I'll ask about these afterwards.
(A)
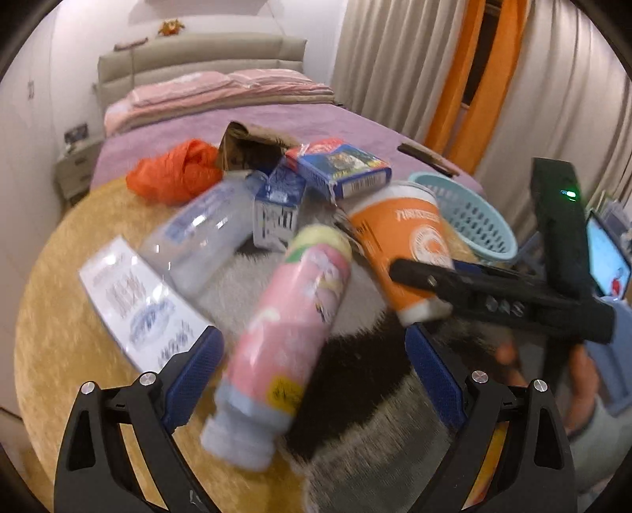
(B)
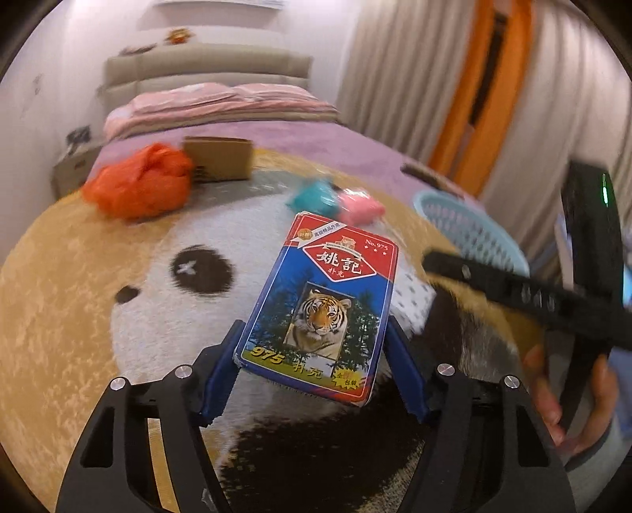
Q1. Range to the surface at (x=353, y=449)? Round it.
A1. 10 cm

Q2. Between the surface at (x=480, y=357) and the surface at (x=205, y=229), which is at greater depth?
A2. The surface at (x=205, y=229)

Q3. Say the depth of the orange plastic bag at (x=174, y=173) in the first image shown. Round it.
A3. 22 cm

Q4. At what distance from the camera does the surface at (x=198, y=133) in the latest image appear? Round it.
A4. 105 cm

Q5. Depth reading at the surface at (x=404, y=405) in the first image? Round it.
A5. 13 cm

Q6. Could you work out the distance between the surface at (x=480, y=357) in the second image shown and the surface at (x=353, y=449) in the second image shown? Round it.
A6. 13 cm

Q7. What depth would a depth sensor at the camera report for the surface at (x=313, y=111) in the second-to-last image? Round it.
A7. 140 cm

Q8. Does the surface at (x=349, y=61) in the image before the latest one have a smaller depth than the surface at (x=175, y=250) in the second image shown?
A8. No

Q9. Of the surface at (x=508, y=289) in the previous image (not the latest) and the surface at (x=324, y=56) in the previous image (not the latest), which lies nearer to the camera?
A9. The surface at (x=508, y=289) in the previous image (not the latest)

